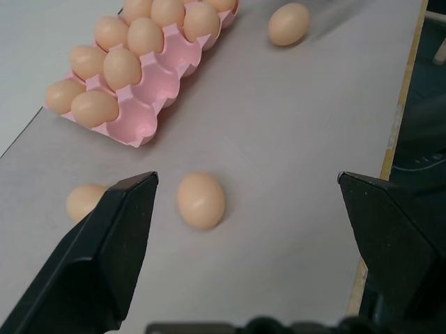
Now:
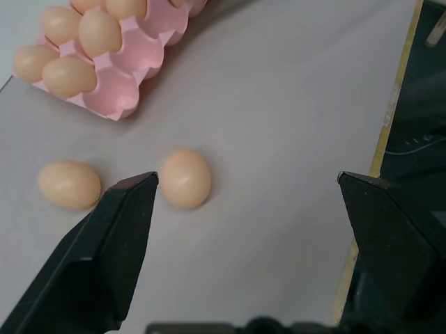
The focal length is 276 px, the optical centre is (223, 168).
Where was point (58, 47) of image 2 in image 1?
[84, 81]
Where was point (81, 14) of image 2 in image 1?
[106, 51]
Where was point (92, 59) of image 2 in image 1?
[115, 92]
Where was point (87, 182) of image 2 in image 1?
hidden
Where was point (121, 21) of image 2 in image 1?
[141, 57]
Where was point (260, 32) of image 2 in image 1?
[268, 62]
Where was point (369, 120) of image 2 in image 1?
[374, 143]
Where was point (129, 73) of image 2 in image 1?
[149, 103]
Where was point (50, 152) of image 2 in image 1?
[75, 176]
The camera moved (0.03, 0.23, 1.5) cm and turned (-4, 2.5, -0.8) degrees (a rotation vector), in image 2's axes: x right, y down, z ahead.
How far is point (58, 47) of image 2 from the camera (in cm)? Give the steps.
In image 1: (84, 81)
Lens distortion: small
With the camera's turn undone = (84, 81) rotated by (4, -2.5, 0.8) degrees = (66, 55)
Disparity in x = 66 - 58 = 8 px, too small to triangulate
Depth by eye ~ 26.7 cm
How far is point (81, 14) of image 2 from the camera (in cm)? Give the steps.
In image 1: (106, 51)
Lens distortion: small
With the camera's turn undone = (106, 51) rotated by (4, -2.5, 0.8) degrees = (89, 23)
Disparity in y = 23 - 14 = 9 px, too small to triangulate
Depth by eye ~ 27.7 cm
